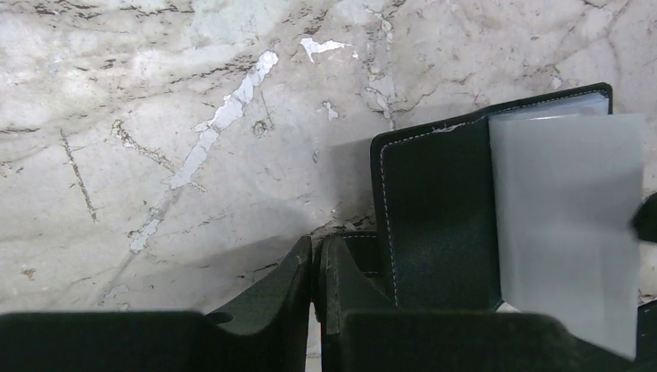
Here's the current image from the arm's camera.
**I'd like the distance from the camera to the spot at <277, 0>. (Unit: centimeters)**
~15 cm.

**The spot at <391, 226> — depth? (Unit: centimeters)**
~15 cm.

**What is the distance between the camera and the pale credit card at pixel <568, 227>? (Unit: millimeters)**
~151 mm.

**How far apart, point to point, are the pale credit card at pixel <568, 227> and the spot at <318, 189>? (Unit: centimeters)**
~10 cm.

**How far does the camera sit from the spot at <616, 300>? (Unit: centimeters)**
~14 cm.

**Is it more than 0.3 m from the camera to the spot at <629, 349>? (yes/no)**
No.

